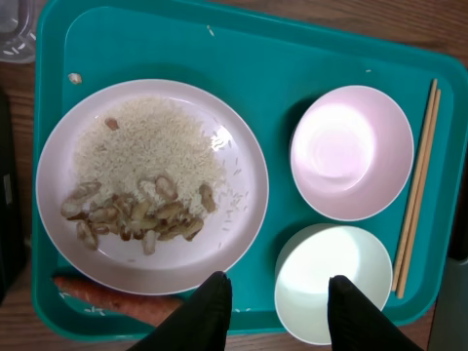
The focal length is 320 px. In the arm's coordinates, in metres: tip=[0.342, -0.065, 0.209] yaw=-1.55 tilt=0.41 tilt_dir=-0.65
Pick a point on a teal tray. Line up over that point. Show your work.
Teal tray: pixel (267, 61)
Where the gripper would land: (220, 182)
Gap right in the image ≈ 0.045 m
Gap up in the image ≈ 0.113 m
Image right, in the arm's axes = (cos(yaw), sin(yaw)) = (cos(-1.55), sin(-1.55)) = (0.021, -1.000)
Image up, in the arm's axes = (-sin(yaw), cos(yaw)) = (1.000, 0.021)
Move = gap right × image right + gap up × image up = 0.045 × (0.021, -1.000) + 0.113 × (1.000, 0.021) = (0.114, -0.043) m
Goal = tip + move = (0.342, -0.065) + (0.114, -0.043) = (0.456, -0.108) m
Length of the move = √(0.114² + (-0.043)²) = 0.122 m
Lined up to begin with (within 0.02 m)? 0.122 ≥ 0.02, so no
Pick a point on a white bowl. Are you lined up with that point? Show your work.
White bowl: pixel (168, 272)
Where the gripper would land: (220, 182)
Gap right in the image ≈ -0.050 m
Gap up in the image ≈ -0.083 m
Image right, in the arm's axes = (cos(yaw), sin(yaw)) = (cos(-1.55), sin(-1.55)) = (0.021, -1.000)
Image up, in the arm's axes = (-sin(yaw), cos(yaw)) = (1.000, 0.021)
Move = gap right × image right + gap up × image up = -0.050 × (0.021, -1.000) + (-0.083) × (1.000, 0.021) = (-0.084, 0.048) m
Goal = tip + move = (0.342, -0.065) + (-0.084, 0.048) = (0.258, -0.017) m
Length of the move = √((-0.084)² + 0.048²) = 0.097 m
Lined up (within 0.02 m)? 0.097 ≥ 0.02, so no
